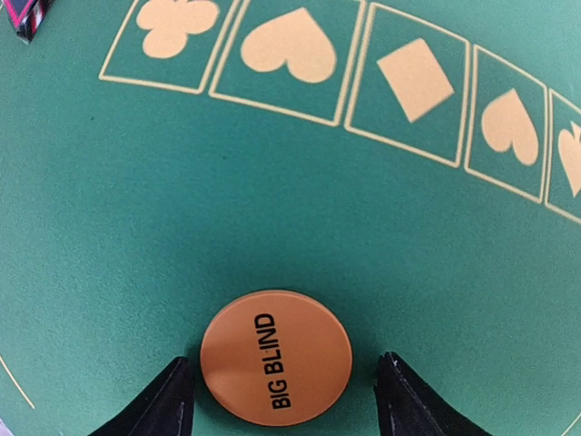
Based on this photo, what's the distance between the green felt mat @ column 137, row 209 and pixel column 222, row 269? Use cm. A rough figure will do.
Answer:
3 cm
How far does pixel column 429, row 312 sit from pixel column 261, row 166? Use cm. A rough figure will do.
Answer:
7 cm
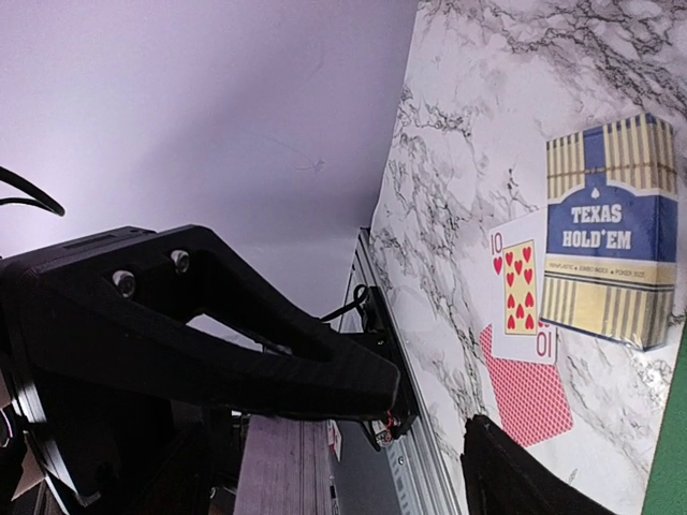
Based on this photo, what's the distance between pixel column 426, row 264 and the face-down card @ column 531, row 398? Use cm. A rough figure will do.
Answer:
18 cm
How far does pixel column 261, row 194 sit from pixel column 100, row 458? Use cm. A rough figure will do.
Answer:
47 cm
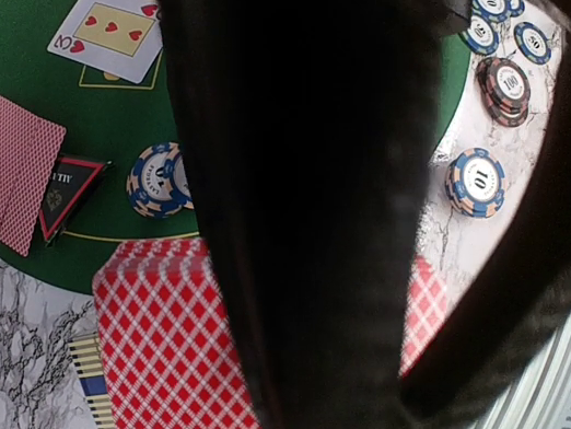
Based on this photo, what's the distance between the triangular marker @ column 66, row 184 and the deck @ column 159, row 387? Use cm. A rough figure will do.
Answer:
19 cm
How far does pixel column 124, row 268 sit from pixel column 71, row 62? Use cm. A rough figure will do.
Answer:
23 cm
